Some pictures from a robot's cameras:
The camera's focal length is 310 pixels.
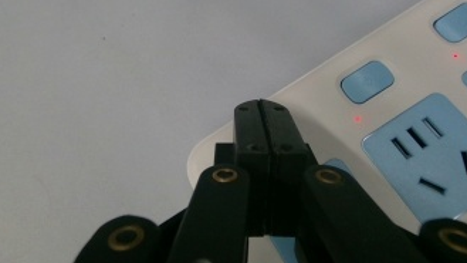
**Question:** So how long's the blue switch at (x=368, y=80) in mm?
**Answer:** 17 millimeters.

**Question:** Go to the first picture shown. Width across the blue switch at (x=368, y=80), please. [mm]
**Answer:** 11 millimeters.

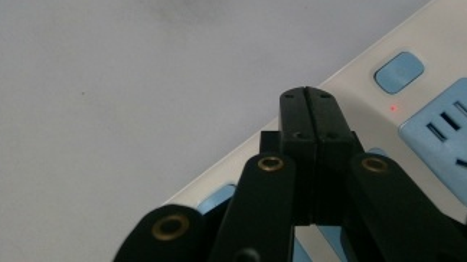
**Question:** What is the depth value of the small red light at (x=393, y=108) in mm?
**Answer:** 114 millimeters.

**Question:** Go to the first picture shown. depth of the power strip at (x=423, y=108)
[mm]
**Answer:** 104 millimeters.

